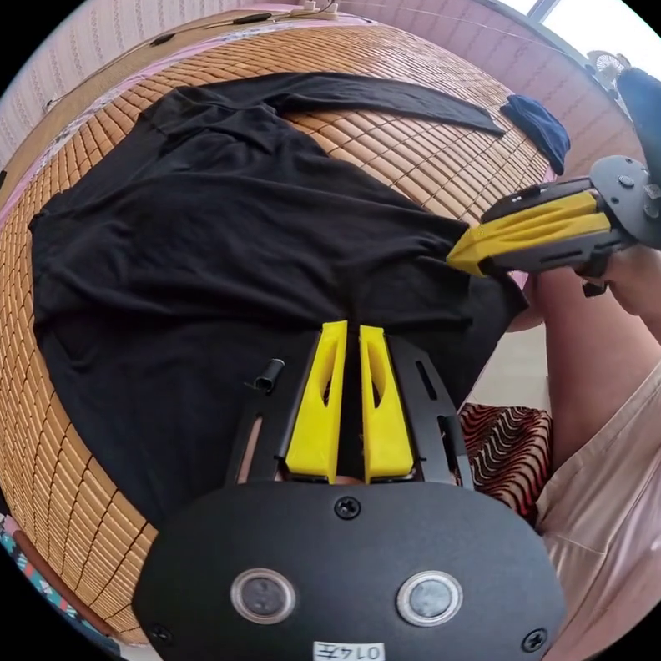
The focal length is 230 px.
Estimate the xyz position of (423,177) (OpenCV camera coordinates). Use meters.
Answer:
(0.103, -0.177, 0.223)

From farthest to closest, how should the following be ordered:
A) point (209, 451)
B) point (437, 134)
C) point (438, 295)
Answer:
point (437, 134), point (438, 295), point (209, 451)

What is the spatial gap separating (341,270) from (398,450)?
0.467 ft

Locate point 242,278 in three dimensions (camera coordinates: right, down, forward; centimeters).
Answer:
(-6.7, -3.8, 16.8)

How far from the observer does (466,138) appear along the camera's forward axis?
257 millimetres

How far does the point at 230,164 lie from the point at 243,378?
0.195 m

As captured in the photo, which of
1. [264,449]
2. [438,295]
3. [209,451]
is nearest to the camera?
[264,449]

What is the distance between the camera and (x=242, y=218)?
174mm

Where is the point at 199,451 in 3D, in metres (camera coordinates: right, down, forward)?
(-0.098, 0.088, 0.146)

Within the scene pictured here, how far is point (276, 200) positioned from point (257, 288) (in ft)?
0.260

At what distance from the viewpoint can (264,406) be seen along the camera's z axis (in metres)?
0.079

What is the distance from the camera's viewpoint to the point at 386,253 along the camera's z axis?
184 mm

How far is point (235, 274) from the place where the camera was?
6.61 inches

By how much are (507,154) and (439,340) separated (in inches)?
16.16

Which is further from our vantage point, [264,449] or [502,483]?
[502,483]

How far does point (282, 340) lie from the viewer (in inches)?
6.61

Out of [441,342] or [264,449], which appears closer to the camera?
[264,449]

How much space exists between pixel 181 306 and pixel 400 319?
0.169m

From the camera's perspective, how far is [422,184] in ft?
0.721

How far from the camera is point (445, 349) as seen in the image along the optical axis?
7.16 inches

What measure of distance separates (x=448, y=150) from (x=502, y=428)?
1.343 ft

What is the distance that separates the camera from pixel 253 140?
191 mm

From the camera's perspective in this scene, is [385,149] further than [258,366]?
Yes
